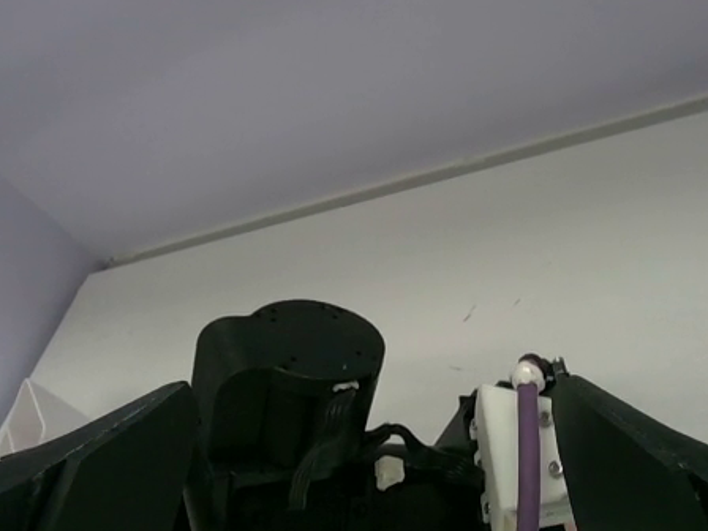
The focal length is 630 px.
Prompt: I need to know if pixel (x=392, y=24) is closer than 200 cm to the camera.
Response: yes

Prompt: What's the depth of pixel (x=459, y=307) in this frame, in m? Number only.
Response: 0.544

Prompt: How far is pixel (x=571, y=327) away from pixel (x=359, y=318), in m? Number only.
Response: 0.272

